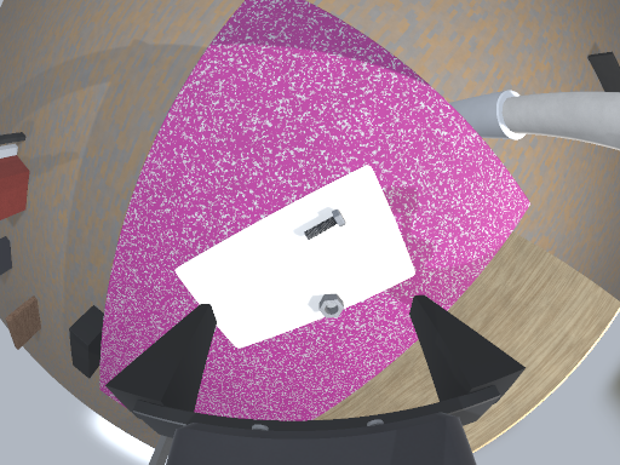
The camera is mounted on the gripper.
Q: In this picture, how far from the camera is the bolt at pixel (x=326, y=224)? Roughly is fine. Spell it out.
A: Fifteen inches
Q: So how far is the nut at pixel (x=331, y=310) from the bolt at pixel (x=326, y=224)? Roughly is fine. Spell it out.
A: Seven inches
Q: Please determine how far apart point (x=501, y=314) and point (x=139, y=322) are. Roughly is fine. Spell it out.
A: Thirty-eight inches
Q: how far apart point (x=128, y=194) and point (x=189, y=18)
Roughly is fine. Spell it out.
A: Thirty-nine inches
